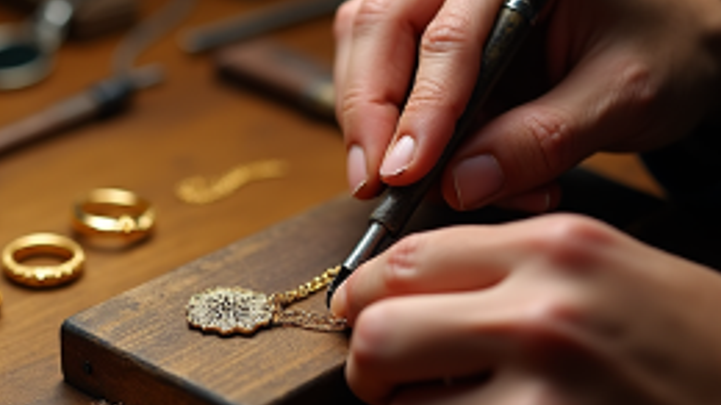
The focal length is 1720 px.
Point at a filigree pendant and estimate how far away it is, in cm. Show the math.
Position in the image: (231, 312)
Endpoints: (187, 312), (278, 312)
Span in pixels = 278 - 187 = 91 px
Physical span ~ 2.4 cm
Distance from the camera = focal length * physical span / span in pixels = 1720 * 2.4 / 91 = 45.4 cm
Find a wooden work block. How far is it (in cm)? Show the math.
Position in the image: (226, 370)
Endpoints: (95, 395), (361, 234)
Span in pixels = sqrt((361 - 95)**2 + (395 - 234)**2) = 311 px
Physical span ~ 8.1 cm
Distance from the camera = focal length * physical span / span in pixels = 1720 * 8.1 / 311 = 44.8 cm
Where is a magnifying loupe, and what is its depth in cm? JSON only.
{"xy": [40, 31], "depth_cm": 66.6}
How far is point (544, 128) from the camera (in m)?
0.482
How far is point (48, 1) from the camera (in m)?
0.683
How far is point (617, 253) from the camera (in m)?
0.405
